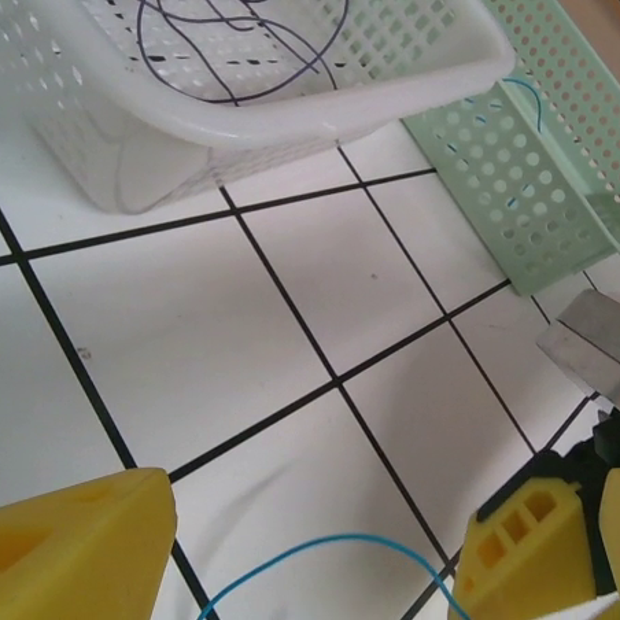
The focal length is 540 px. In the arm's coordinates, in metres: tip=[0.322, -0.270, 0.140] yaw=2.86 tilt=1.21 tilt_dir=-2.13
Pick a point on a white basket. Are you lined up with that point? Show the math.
White basket: at (417, 47)
Spot straight below the gripper: (154, 593)
Offset right in the image ≈ 0.060 m
Offset up in the image ≈ 0.295 m
Image right, in the arm's axes = (cos(yaw), sin(yaw)) = (cos(2.86), sin(2.86)) = (-0.961, 0.278)
Image up, in the arm's axes = (-sin(yaw), cos(yaw)) = (-0.278, -0.961)
Move = offset right × image right + offset up × image up = 0.060 × (-0.961, 0.278) + 0.295 × (-0.278, -0.961) = (-0.140, -0.267) m
New position = tip + move = (0.322, -0.270) + (-0.140, -0.267) = (0.182, -0.537) m
Distance to move = √((-0.140)² + (-0.267)²) = 0.301 m
Lined up (within 0.02 m)? 0.301 ≥ 0.02, so no
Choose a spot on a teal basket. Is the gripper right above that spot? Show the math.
Teal basket: at (564, 196)
Spot straight below the gripper: (154, 593)
Offset right in the image ≈ 0.174 m
Offset up in the image ≈ 0.230 m
Image right, in the arm's axes = (cos(yaw), sin(yaw)) = (cos(2.86), sin(2.86)) = (-0.961, 0.278)
Image up, in the arm's axes = (-sin(yaw), cos(yaw)) = (-0.278, -0.961)
Move = offset right × image right + offset up × image up = 0.174 × (-0.961, 0.278) + 0.230 × (-0.278, -0.961) = (-0.231, -0.173) m
New position = tip + move = (0.322, -0.270) + (-0.231, -0.173) = (0.091, -0.443) m
Distance to move = √((-0.231)² + (-0.173)²) = 0.289 m
Lined up (within 0.02 m)? 0.289 ≥ 0.02, so no
